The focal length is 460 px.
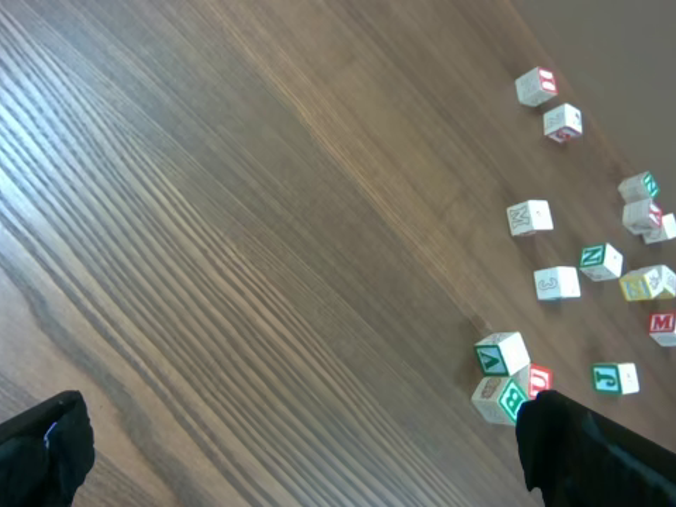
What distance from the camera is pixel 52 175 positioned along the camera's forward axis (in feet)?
0.896

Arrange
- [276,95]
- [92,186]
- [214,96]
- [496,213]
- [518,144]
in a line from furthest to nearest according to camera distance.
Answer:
[518,144], [496,213], [276,95], [214,96], [92,186]

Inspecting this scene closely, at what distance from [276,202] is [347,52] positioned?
16.8 cm

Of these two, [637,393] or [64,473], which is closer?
[64,473]

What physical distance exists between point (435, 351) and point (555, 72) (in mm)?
412

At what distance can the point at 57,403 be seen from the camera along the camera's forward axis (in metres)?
0.082

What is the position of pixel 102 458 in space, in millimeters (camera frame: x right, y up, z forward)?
(-137, -119, 256)

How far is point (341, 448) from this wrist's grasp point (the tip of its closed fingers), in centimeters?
26.1

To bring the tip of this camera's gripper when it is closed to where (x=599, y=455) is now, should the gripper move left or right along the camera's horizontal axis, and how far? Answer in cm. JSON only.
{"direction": "right", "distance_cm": 4.9}

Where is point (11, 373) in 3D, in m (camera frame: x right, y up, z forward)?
(-0.181, -0.067, 0.242)

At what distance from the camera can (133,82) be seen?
311 mm

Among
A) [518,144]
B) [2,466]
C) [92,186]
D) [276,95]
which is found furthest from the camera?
[518,144]

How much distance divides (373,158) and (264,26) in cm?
14.3

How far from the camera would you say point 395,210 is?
1.328 ft

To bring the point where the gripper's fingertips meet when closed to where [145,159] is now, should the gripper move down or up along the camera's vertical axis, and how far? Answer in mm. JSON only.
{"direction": "up", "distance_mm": 98}

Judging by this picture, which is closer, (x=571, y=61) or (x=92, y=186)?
(x=92, y=186)

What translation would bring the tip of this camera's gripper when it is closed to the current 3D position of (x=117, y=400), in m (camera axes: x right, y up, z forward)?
(-0.126, -0.054, 0.171)

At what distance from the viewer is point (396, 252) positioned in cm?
39.6

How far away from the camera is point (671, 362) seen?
574 millimetres

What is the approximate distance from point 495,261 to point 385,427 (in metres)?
0.200

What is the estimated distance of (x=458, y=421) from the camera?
39.2 centimetres

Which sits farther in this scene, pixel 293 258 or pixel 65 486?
pixel 293 258

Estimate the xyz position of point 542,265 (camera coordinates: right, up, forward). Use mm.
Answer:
(214, -13, 491)

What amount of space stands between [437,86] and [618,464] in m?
0.447

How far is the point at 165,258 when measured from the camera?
29.7 cm

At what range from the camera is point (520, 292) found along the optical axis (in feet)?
1.522

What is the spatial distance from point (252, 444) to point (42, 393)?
0.131 m
